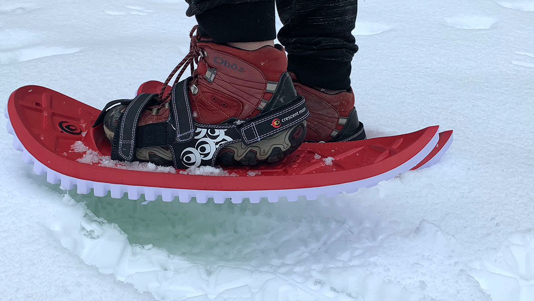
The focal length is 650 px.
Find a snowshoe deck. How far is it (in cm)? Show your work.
Pixel: (292, 179)
Opposite edges: (17, 143), (433, 158)
Size in the image = sqrt((433 - 17)^2 + (158 - 143)^2) = 416 px
Real size ≈ 58.1 cm
Distance = focal length * real size / size in the image = 650 * 58.1 / 416 = 90.8 cm
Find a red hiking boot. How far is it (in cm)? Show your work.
Pixel: (212, 111)
Opposite edges: (93, 126), (303, 98)
Size in the image = sqrt((303 - 93)^2 + (126 - 98)^2) = 212 px
Real size ≈ 30.0 cm
Distance = focal length * real size / size in the image = 650 * 30.0 / 212 = 92.0 cm
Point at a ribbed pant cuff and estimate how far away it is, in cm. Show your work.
Pixel: (238, 22)
Opposite edges: (198, 24), (274, 20)
Size in the image = sqrt((274 - 198)^2 + (24 - 20)^2) = 76 px
Real size ≈ 10.0 cm
Distance = focal length * real size / size in the image = 650 * 10.0 / 76 = 85.5 cm
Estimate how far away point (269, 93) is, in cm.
91.4
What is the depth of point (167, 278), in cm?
81.9
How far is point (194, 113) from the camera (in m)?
0.936
